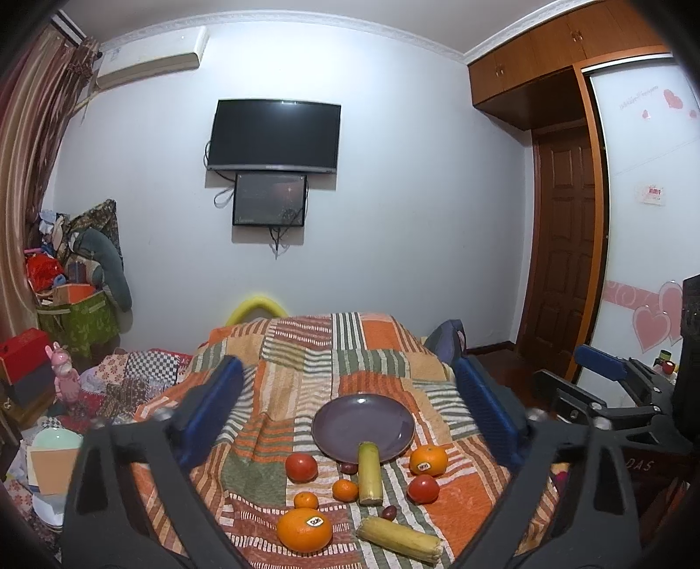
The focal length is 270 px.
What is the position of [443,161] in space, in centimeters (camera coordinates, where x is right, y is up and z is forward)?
(62.7, 82.0, 163.1)

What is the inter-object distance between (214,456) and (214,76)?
72.64 inches

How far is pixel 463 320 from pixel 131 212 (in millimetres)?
2414

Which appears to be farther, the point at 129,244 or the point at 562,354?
the point at 562,354

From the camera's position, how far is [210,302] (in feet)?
4.644

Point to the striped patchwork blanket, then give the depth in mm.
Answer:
(350, 350), 772 mm

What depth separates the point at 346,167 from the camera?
147.8 cm

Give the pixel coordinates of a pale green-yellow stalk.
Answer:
(370, 472)

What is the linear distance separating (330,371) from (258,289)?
0.952 meters

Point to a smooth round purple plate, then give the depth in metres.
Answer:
(364, 427), 0.465 metres

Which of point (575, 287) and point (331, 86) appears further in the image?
point (575, 287)

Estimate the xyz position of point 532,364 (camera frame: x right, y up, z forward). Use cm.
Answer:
(154.5, -70.9, 184.4)

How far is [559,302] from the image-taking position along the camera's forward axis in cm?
163.3

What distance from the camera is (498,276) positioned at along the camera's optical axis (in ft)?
6.409

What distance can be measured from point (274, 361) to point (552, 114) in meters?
2.339

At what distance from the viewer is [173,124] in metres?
1.135

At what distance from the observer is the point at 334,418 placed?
483 mm

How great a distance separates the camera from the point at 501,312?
6.720 feet

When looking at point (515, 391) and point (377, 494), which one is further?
point (515, 391)

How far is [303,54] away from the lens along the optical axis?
1241 millimetres
